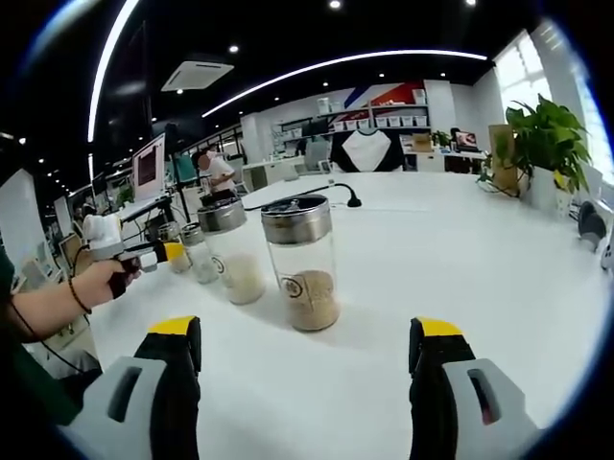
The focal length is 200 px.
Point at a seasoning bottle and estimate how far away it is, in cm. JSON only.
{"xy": [297, 222], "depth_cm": 13.9}
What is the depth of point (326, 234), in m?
0.151
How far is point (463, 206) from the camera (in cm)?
39.3
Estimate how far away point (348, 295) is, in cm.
21.8
